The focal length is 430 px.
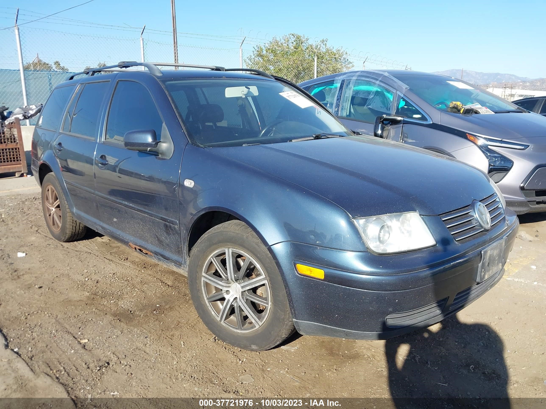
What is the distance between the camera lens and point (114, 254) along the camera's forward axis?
438cm

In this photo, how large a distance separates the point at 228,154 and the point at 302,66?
12.6 meters

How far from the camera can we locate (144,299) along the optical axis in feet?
11.1

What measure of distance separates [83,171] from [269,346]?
2370 mm

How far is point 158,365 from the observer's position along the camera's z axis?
2.54 metres

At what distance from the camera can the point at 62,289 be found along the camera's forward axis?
11.8 ft

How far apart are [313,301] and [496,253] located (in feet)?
3.89

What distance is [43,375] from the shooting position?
2438 millimetres

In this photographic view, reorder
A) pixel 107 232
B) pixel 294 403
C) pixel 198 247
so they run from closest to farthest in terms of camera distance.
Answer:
pixel 294 403 → pixel 198 247 → pixel 107 232

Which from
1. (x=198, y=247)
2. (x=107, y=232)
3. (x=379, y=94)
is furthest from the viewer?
(x=379, y=94)

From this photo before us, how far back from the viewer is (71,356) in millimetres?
2621

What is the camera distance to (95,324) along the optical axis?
119 inches

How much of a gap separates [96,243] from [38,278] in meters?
0.95

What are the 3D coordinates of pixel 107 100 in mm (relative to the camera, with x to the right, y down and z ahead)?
(-1417, -894, 3674)

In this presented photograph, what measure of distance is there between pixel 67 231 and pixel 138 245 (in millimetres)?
1605

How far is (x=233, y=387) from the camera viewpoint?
2.35m

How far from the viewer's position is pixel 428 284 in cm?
214

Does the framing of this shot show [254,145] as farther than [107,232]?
No

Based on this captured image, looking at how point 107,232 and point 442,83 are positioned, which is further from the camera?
point 442,83

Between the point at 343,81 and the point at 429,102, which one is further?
the point at 343,81

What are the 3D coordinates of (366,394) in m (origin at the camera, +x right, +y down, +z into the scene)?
(0.50, 1.02, 2.30)

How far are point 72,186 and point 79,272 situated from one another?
32.1 inches

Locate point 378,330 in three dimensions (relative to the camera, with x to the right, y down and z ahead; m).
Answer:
(0.53, 0.64, 2.18)
